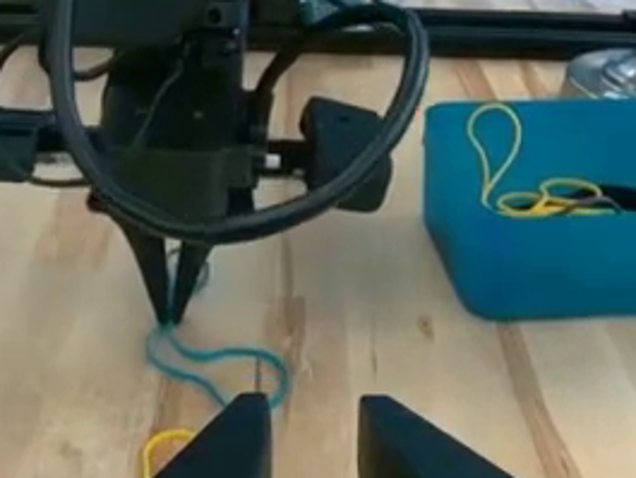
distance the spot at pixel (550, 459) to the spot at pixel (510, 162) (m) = 0.204
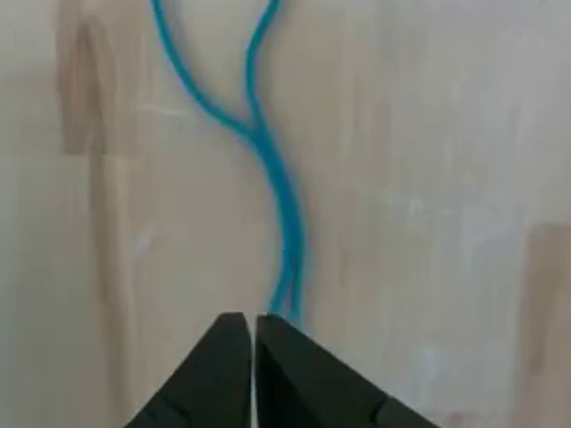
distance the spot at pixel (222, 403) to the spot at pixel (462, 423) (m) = 0.111
